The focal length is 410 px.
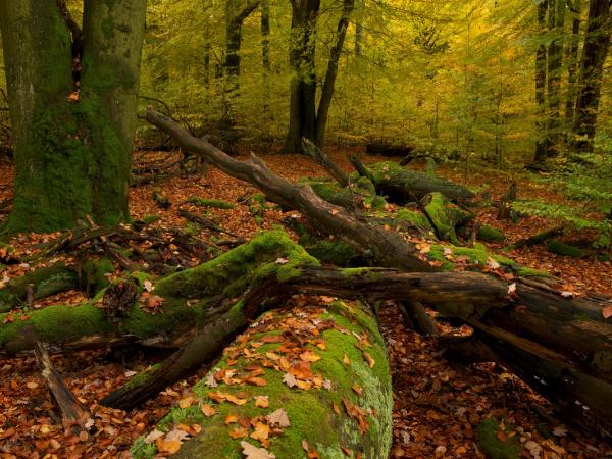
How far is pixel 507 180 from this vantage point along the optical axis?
665 inches

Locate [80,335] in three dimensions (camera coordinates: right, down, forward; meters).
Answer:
(-2.28, 1.06, 4.14)

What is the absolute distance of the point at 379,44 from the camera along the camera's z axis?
1728cm

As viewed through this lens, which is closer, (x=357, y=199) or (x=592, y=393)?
(x=592, y=393)

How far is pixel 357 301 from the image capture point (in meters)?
3.96

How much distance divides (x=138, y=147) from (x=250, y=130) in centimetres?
507

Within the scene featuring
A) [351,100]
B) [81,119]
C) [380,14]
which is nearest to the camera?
[81,119]

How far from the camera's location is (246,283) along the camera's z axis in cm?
426

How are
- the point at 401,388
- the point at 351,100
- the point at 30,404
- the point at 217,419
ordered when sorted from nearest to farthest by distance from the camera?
the point at 217,419
the point at 30,404
the point at 401,388
the point at 351,100

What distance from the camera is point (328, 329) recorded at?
3.30 metres

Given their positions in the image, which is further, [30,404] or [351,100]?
[351,100]

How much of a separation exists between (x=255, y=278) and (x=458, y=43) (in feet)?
66.3

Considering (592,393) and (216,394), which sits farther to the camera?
(592,393)

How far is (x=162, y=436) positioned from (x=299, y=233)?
613 cm

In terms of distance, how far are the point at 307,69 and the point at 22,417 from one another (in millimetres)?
15783

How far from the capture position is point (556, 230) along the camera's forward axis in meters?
9.30

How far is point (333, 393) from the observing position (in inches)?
102

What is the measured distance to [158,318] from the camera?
427cm

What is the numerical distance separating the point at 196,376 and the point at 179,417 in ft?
6.97

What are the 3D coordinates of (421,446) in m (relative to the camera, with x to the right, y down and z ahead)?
(1.06, 1.98, 3.75)

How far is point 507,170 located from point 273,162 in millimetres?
9292

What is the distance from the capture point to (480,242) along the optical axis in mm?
9742

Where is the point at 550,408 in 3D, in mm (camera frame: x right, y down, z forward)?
(2551, 1869, 4289)
